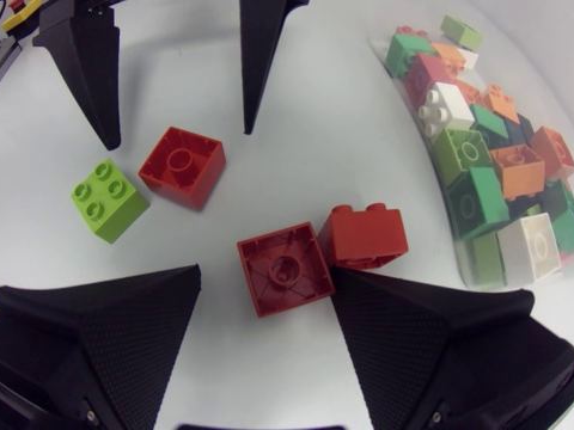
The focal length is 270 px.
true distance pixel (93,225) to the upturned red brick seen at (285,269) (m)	0.094
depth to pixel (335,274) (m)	0.105
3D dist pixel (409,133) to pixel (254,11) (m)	0.129
